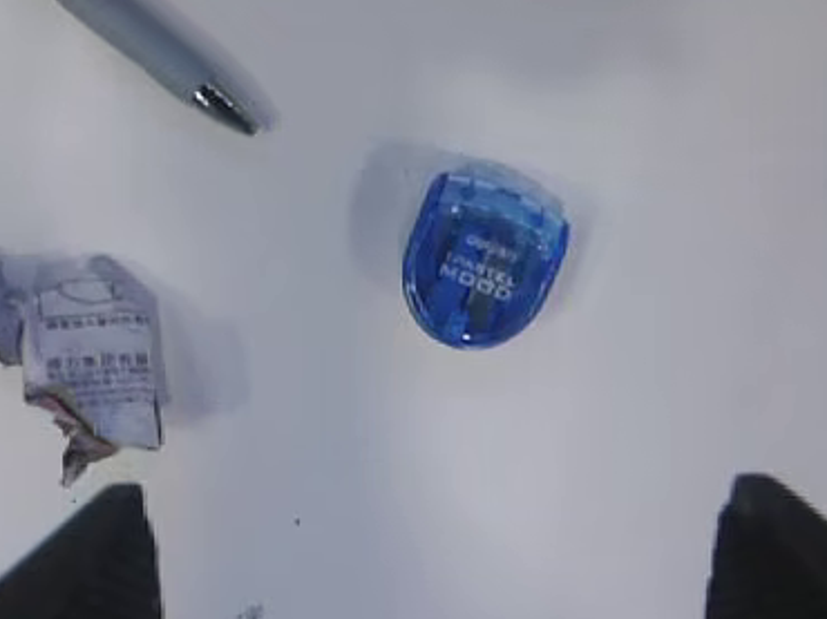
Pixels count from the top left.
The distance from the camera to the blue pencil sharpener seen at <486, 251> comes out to 10.3 in.
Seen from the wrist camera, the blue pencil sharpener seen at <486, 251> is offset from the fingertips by 0.7 in to the right.
